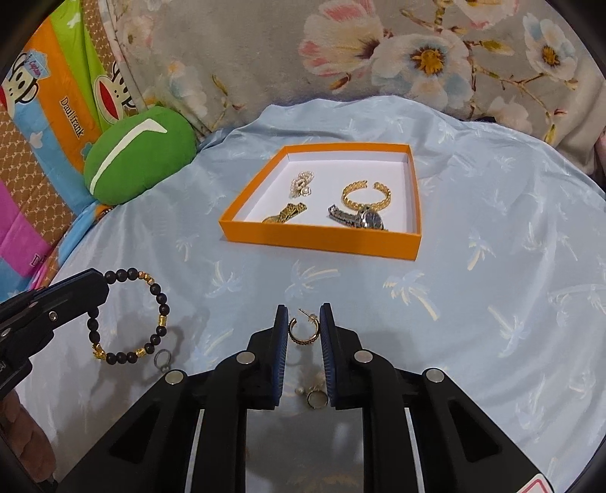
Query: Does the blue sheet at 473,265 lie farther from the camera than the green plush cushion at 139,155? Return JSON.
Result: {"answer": false}
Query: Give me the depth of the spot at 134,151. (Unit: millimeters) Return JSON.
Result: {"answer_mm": 443}
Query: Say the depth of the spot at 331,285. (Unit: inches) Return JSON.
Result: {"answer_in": 7.7}
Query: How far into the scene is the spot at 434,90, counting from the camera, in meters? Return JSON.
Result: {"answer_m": 0.336}
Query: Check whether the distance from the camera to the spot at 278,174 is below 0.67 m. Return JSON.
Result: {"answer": true}
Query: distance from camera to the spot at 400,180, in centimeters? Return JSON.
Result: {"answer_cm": 28.9}
